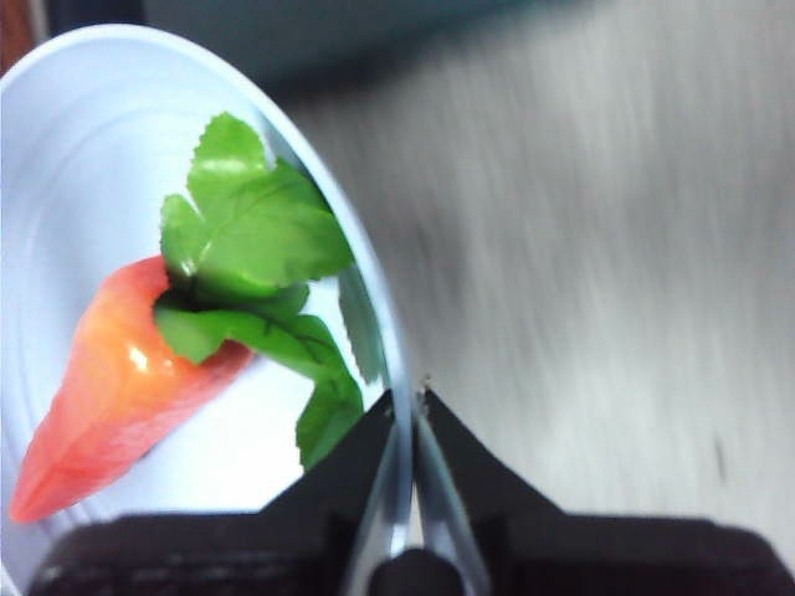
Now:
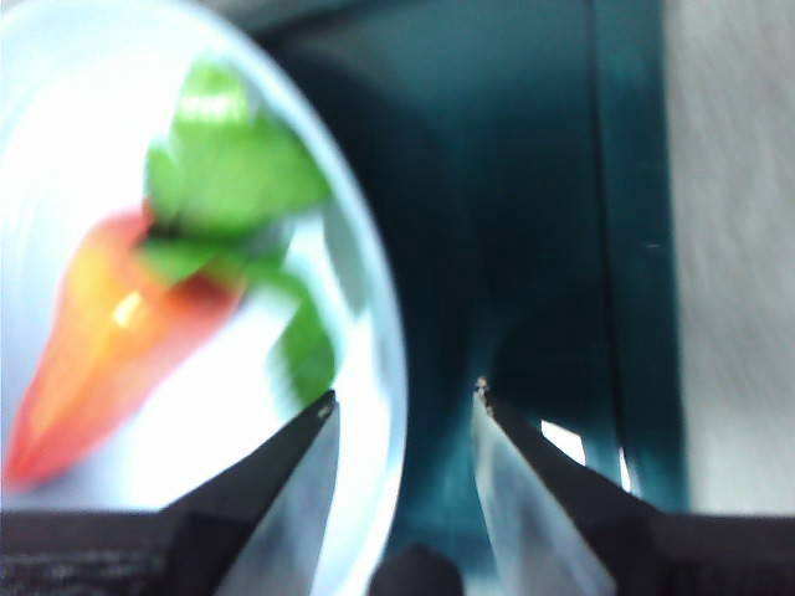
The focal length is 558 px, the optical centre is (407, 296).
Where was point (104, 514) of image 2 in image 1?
on the gripper
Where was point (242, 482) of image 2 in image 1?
on the gripper
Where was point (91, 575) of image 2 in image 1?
on the gripper
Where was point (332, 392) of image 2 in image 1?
on the gripper
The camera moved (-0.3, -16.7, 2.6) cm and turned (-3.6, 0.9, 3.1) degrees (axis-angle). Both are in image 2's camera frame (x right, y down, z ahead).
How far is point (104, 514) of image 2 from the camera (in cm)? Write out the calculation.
In image 1: it moves with the camera, so can't triangulate
Estimated depth ≈ 5.8 cm
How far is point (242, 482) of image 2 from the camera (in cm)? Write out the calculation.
In image 1: it moves with the camera, so can't triangulate
Estimated depth ≈ 8.7 cm
